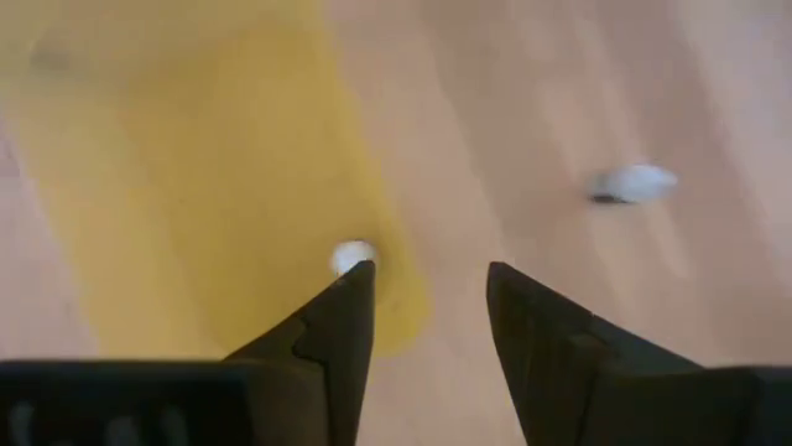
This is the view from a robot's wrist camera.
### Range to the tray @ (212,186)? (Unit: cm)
From the lens, the tray @ (212,186) is about 21.9 centimetres away.

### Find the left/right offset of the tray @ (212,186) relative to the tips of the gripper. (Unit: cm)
Relative to the jaws, the side-to-side position of the tray @ (212,186) is 11.2 centimetres left.

